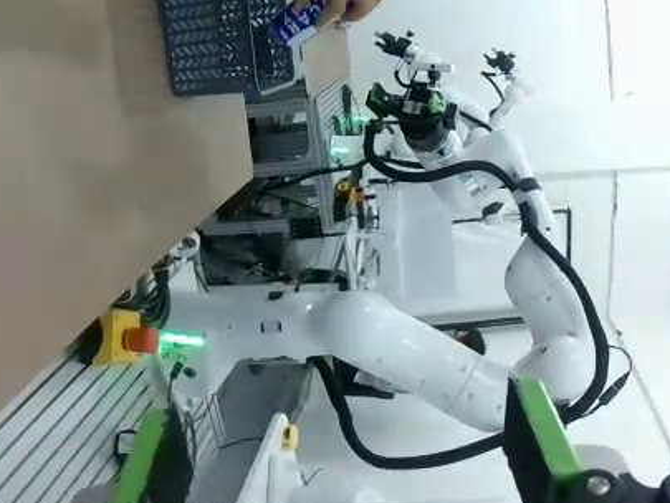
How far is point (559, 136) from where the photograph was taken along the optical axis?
4.31m

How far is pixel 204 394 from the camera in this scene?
1036 mm

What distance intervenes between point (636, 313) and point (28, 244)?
16.351ft

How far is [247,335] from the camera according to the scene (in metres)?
0.96

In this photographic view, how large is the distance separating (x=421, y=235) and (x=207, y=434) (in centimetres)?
206.4

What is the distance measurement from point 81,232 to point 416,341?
0.53 metres

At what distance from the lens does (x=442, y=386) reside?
90.3cm

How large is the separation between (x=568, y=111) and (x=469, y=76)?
81.0 centimetres

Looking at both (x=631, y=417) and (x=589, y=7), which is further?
(x=589, y=7)

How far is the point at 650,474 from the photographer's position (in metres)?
3.11

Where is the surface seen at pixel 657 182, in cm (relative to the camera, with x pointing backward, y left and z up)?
(-422.3, -253.9, 53.1)

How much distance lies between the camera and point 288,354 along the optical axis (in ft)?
3.18

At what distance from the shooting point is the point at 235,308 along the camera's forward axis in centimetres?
98.6

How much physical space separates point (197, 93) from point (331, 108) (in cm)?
218.5

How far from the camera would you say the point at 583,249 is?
4.53 meters

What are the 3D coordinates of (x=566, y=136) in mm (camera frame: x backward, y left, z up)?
(-4299, -1779, 877)

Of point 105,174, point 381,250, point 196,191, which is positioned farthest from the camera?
point 381,250

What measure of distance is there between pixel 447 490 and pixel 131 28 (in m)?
2.85

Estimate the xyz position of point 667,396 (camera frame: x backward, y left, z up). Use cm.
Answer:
(-367.5, -233.1, -102.3)

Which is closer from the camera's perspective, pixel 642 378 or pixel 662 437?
pixel 662 437

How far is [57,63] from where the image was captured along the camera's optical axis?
20.71 inches

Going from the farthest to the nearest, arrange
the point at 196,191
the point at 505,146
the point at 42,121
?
1. the point at 505,146
2. the point at 196,191
3. the point at 42,121

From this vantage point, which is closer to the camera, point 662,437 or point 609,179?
point 662,437
